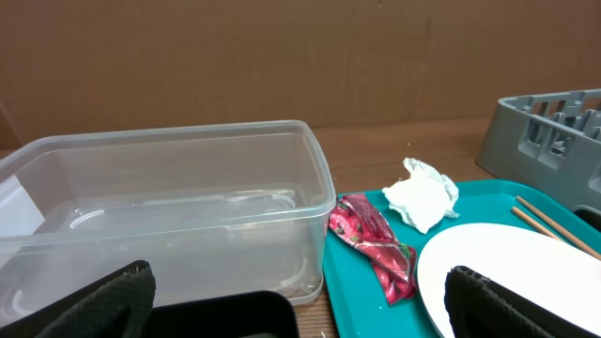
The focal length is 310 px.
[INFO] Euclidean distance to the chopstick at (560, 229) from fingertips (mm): 384
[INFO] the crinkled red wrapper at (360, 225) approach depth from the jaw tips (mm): 203
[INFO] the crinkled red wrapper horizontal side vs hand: right
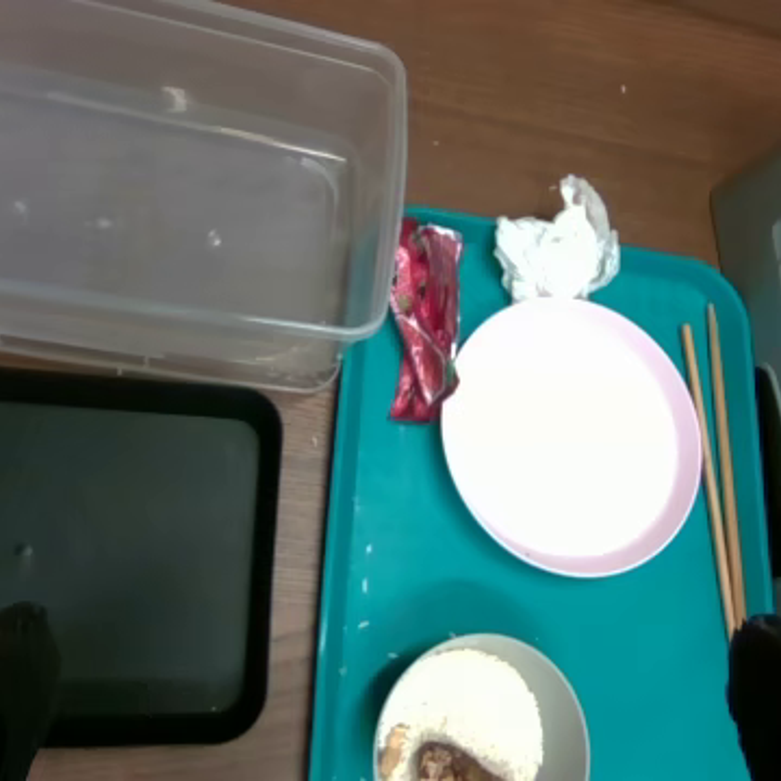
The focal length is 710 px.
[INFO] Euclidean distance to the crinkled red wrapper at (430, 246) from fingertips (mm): 394
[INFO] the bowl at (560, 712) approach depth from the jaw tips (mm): 209
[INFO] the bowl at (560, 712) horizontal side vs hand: right
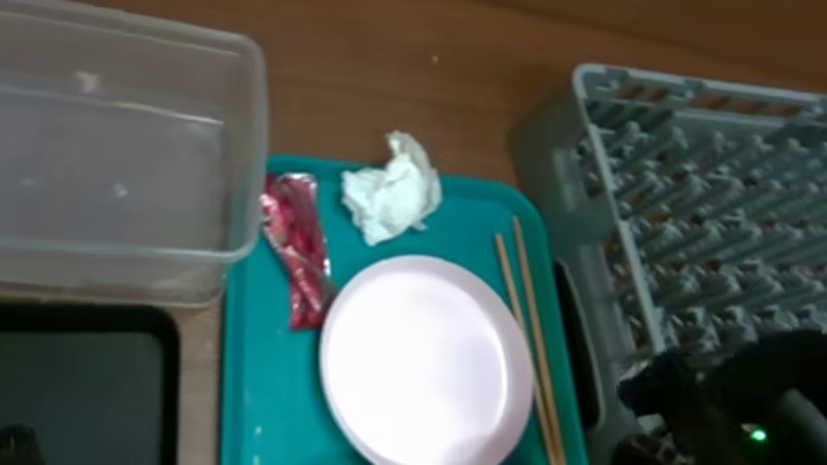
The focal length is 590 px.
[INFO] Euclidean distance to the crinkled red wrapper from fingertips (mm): 401
